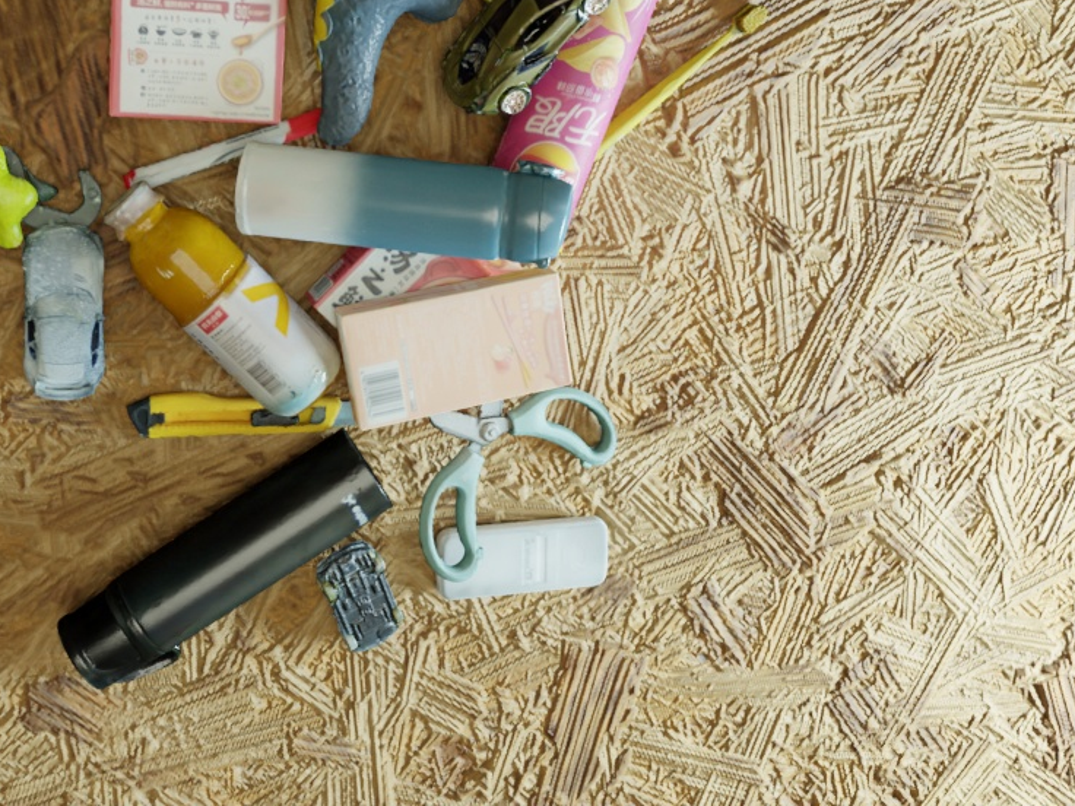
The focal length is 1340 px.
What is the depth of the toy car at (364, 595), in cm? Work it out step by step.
Edge pixels: (341, 547), (383, 642)
Physical size parallel to the image plane ≈ 7.7 cm
Size in pixels = √((383 - 341)² + (642 - 547)²) = 104 px
Distance = focal length × physical size / size in pixels = 1340 × 7.7 / 104 = 99.2 cm
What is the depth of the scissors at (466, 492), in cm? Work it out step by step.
Edge pixels: (547, 390), (547, 587)
Physical size parallel to the image plane ≈ 14.7 cm
Size in pixels = 587 - 390 = 197 px
Distance = focal length × physical size / size in pixels = 1340 × 14.7 / 197 = 100.0 cm
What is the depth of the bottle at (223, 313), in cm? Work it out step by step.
Edge pixels: (120, 200), (321, 396)
Physical size parallel to the image plane ≈ 19.2 cm
Size in pixels = √((321 - 120)² + (396 - 200)²) = 281 px
Distance = focal length × physical size / size in pixels = 1340 × 19.2 / 281 = 91.6 cm
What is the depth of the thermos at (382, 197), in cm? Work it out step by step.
Edge pixels: (235, 185), (570, 219)
Physical size parallel to the image plane ≈ 22.4 cm
Size in pixels = √((570 - 235)² + (219 - 185)²) = 337 px
Distance = focal length × physical size / size in pixels = 1340 × 22.4 / 337 = 89.1 cm
